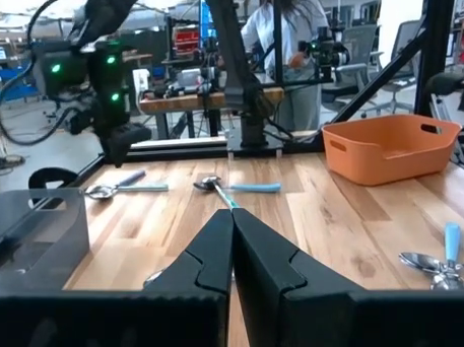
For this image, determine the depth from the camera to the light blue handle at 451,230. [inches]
15.3

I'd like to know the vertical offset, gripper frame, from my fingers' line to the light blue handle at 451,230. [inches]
5.9 down

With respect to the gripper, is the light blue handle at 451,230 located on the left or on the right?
right

